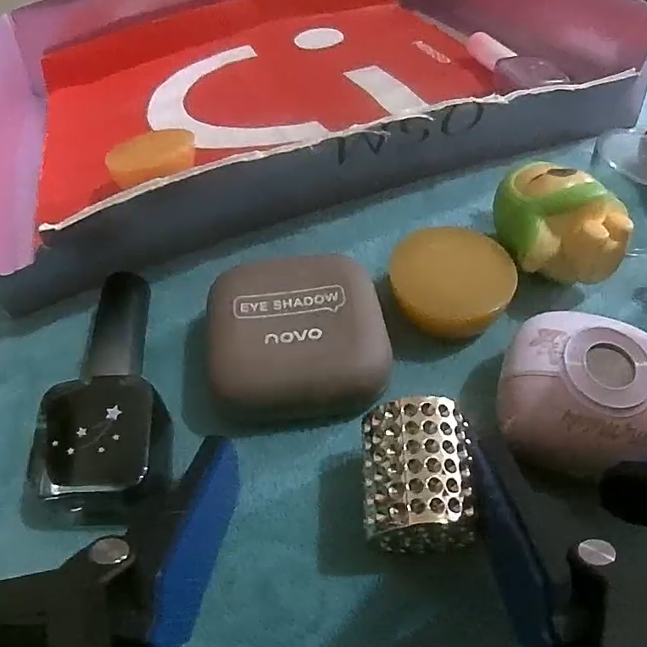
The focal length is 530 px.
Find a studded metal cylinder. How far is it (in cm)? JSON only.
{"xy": [417, 465], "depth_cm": 10.6}
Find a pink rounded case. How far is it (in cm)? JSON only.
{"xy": [591, 396], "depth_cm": 11.0}
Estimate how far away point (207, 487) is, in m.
0.099
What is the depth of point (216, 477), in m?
0.105
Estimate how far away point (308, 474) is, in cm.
12.6
